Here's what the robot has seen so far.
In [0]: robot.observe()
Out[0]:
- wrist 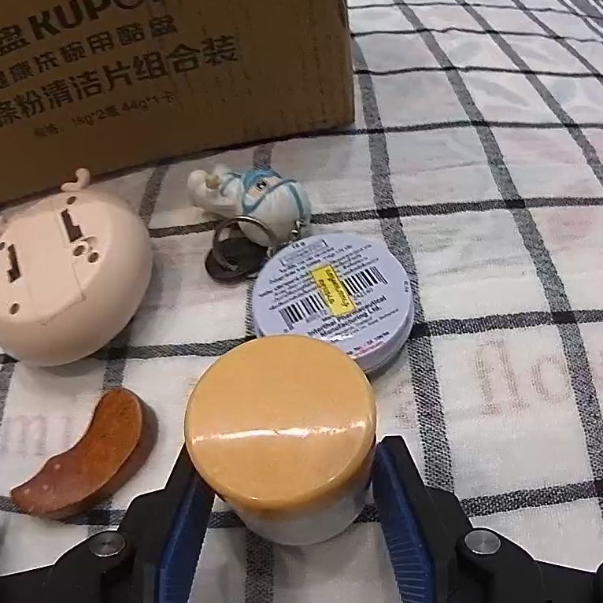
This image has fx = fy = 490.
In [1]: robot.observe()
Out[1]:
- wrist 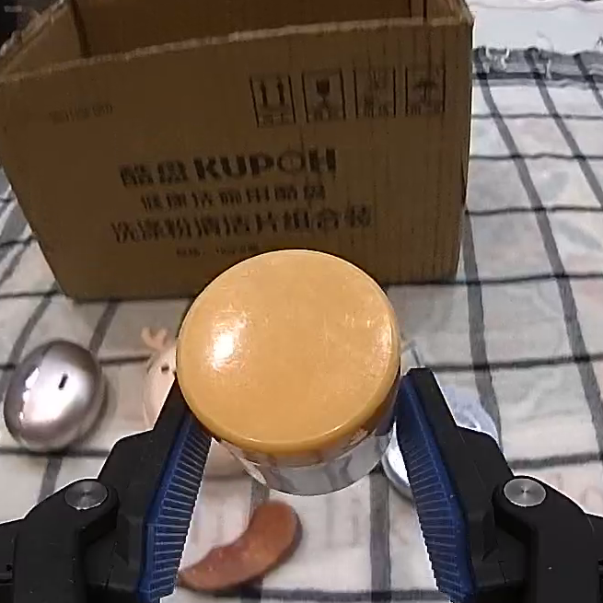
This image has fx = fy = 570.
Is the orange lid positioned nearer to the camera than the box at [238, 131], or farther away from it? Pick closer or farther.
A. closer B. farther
A
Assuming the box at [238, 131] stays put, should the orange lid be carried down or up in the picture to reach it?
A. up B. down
A
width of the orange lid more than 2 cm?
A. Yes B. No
A
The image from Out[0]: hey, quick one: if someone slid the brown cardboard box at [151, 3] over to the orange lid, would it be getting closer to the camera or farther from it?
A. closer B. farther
A
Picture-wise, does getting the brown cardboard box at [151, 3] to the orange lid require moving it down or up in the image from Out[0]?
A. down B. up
A
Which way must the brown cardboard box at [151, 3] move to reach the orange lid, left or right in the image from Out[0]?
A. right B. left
A
